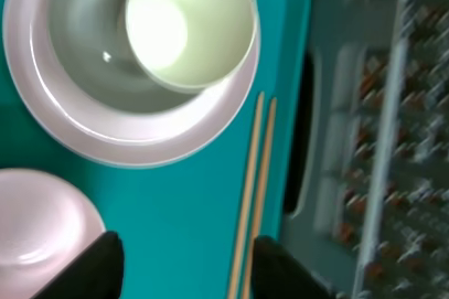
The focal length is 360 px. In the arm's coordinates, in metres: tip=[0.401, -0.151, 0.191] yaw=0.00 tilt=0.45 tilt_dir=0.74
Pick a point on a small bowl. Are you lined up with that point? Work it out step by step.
Small bowl: pixel (7, 226)
Where the gripper would land: (102, 128)
Error right in the picture ~ -0.070 m
Error up in the picture ~ -0.067 m
Picture right, in the arm's axes = (cos(yaw), sin(yaw)) = (cos(0.00), sin(0.00)) = (1.000, 0.000)
Picture up, in the arm's axes = (-sin(yaw), cos(yaw)) = (0.000, 1.000)
Move = error right * picture right + error up * picture up = -0.070 * (1.000, 0.000) + (-0.067) * (0.000, 1.000) = (-0.070, -0.067) m
Target = tip + move = (0.401, -0.151) + (-0.070, -0.067) = (0.331, -0.218) m
Length of the move = sqrt((-0.070)**2 + (-0.067)**2) = 0.097 m
Lined up (within 0.02 m)? 0.097 >= 0.02, so no
